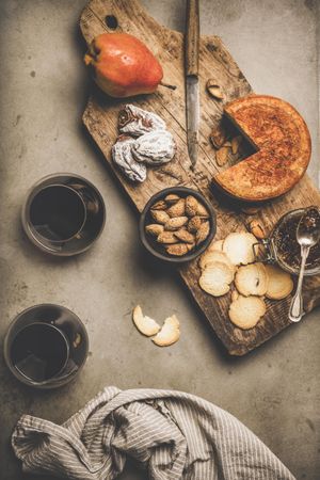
What's the distance to the dark ceramic bowl at [149, 220] from the camera position? (in mm) around 897 millimetres
depth from camera for the round cracker at [246, 312]
(in mm) around 916 millimetres
How far does the camera sit from the glass of red wine at [46, 346]? (in mm) around 861 millimetres
Give me the direct distance from the spot at [239, 371] to the red pear at [123, 65]. (in mm) around 414 millimetres
How far does the red pear at [123, 65] lie from the point of view of this shot? (in mm) around 877 millimetres
Estimate the true distance between the dark ceramic bowl at [149, 220] and the round cracker at [246, 312]. (in mm) around 167 millimetres
